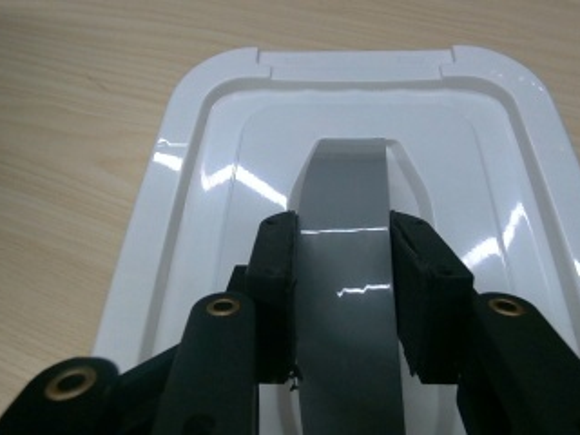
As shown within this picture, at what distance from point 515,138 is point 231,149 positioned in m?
0.155

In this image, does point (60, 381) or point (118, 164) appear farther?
point (118, 164)

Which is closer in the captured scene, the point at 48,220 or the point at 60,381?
the point at 60,381

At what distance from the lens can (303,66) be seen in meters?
0.240

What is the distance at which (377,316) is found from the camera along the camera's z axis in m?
0.085

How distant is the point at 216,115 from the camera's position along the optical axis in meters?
0.234

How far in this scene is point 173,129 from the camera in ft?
0.731

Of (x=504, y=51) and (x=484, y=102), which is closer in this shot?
(x=484, y=102)

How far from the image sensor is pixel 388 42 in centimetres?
26.1

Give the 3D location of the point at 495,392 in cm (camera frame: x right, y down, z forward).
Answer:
(3.2, 2.8, 6.0)

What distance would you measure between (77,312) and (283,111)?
0.486 ft

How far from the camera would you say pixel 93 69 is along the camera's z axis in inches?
10.30

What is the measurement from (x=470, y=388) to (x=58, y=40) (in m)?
0.324

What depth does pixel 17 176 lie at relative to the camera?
8.63 inches

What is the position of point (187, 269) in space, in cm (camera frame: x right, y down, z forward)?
(-4.8, 2.4, 18.6)

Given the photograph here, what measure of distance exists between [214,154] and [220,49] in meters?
0.091

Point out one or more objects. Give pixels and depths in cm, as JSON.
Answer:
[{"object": "white lid", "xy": [193, 164], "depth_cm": 21.6}]

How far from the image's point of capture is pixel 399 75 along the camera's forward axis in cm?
23.0
